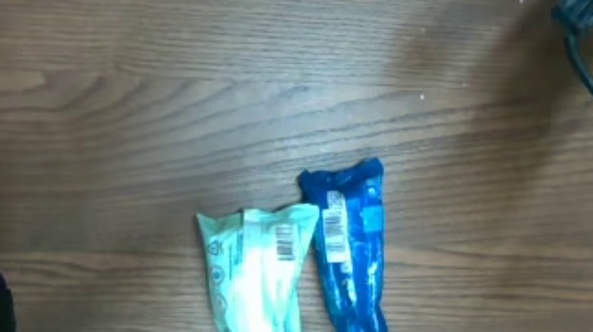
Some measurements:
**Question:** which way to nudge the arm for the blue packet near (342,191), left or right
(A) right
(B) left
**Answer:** (A)

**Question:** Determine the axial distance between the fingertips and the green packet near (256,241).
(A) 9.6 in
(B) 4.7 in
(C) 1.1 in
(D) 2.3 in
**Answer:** (A)

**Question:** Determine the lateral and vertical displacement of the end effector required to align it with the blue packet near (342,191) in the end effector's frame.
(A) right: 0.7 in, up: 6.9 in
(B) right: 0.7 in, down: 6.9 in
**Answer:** (B)

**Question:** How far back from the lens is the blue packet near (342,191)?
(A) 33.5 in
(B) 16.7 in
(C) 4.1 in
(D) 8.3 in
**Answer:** (B)

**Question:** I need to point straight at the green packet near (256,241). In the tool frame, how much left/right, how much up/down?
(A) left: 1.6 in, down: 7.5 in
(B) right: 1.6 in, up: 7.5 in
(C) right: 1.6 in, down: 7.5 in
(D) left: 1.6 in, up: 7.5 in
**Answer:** (A)

